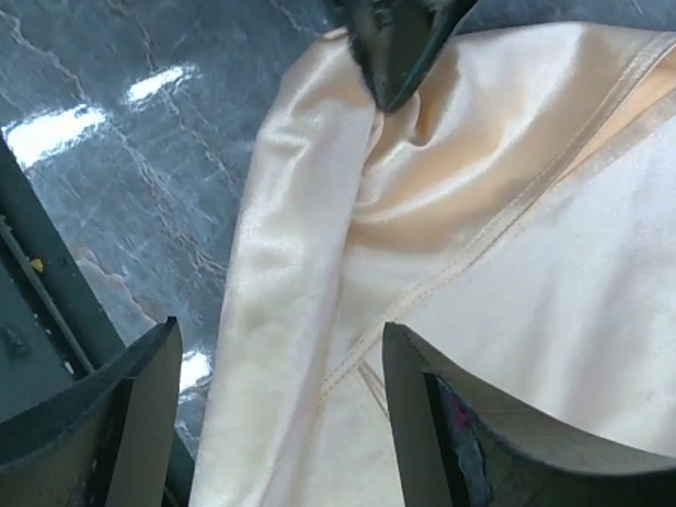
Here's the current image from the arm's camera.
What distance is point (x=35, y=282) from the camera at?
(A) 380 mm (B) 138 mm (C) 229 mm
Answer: C
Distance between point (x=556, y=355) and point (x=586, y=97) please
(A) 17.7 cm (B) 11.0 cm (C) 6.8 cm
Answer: B
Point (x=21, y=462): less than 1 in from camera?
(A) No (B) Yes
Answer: A
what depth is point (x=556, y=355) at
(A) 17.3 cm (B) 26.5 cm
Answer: B
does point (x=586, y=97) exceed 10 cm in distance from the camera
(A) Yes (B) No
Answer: A
